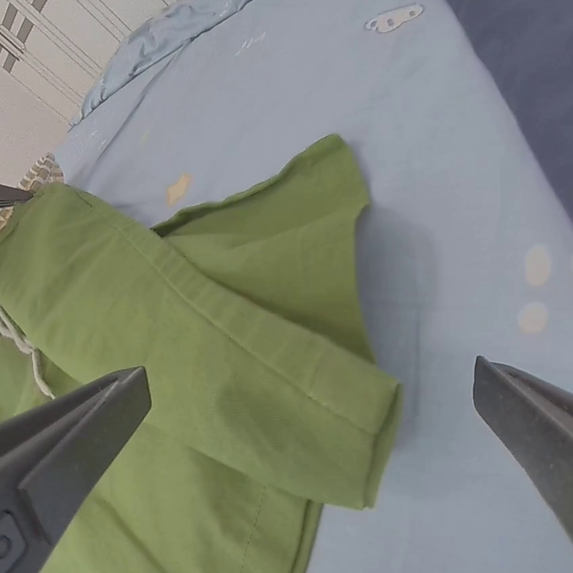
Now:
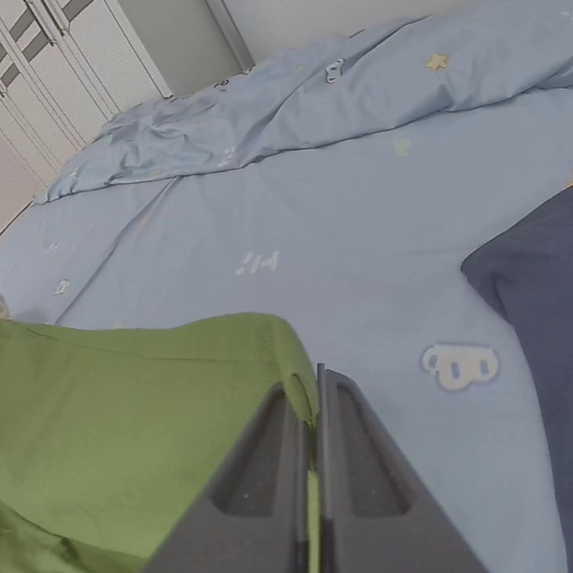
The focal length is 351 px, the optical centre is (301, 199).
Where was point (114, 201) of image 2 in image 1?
[139, 81]
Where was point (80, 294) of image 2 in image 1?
[117, 136]
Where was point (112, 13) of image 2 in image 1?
out of view
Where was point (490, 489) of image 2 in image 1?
[419, 65]
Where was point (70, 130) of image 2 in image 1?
[90, 66]
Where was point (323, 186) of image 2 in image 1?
out of view
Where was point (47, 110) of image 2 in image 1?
[65, 53]
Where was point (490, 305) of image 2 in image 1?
out of view
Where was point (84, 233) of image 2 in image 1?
[117, 110]
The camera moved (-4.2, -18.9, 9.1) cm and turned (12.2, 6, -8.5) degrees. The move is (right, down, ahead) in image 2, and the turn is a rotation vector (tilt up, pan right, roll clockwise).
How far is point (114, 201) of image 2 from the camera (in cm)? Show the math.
Same point in image 1: (139, 81)
Lens distortion: too large to triangulate
Depth by eye ≈ 72.3 cm
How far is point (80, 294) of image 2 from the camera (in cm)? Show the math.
Same point in image 1: (117, 136)
Lens distortion: too large to triangulate
Depth by eye ≈ 47.7 cm
